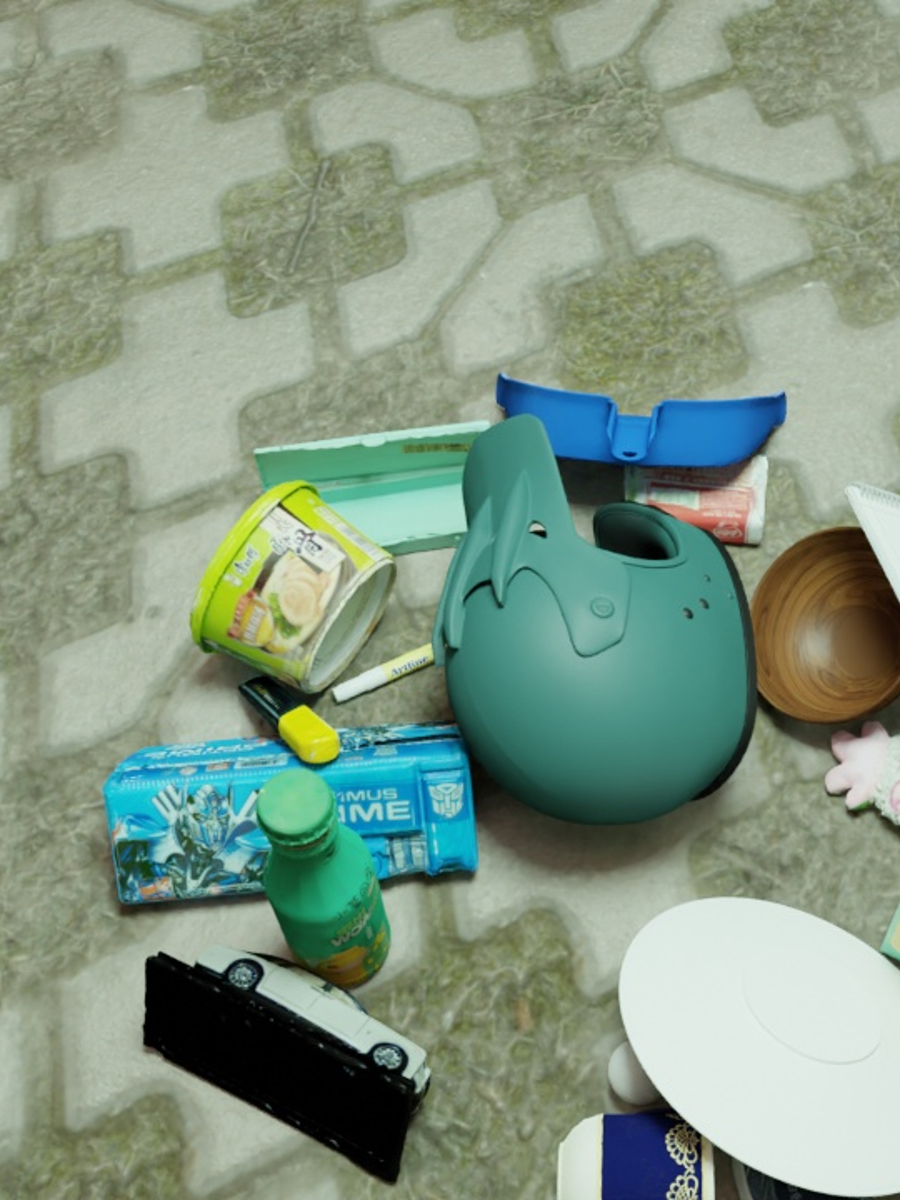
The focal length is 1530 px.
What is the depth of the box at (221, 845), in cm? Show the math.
Edge pixels: (108, 829), (473, 794)
Physical span across the line of sight ≈ 25.9 cm
Span in the image = √((473 − 108)² + (829 − 794)²) = 367 px
Depth = focal length × physical span / span in the image = 1530 × 25.9 / 367 = 108.0 cm
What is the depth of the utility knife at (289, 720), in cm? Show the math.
Edge pixels: (251, 678), (332, 761)
Physical span across the line of sight ≈ 8.2 cm
Span in the image = √((332 − 251)² + (761 − 678)²) = 116 px
Depth = focal length × physical span / span in the image = 1530 × 8.2 / 116 = 108.2 cm
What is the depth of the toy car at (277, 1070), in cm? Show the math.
Edge pixels: (144, 963), (415, 1115)
Physical span across the line of sight ≈ 19.6 cm
Span in the image = √((415 − 144)² + (1115 − 963)²) = 311 px
Depth = focal length × physical span / span in the image = 1530 × 19.6 / 311 = 96.4 cm
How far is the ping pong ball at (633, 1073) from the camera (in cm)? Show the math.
Edge pixels: (615, 1046), (651, 1106)
Physical span across the line of sight ≈ 4.4 cm
Span in the image = √((651 − 615)² + (1106 − 1046)²) = 70 px
Depth = focal length × physical span / span in the image = 1530 × 4.4 / 70 = 96.2 cm
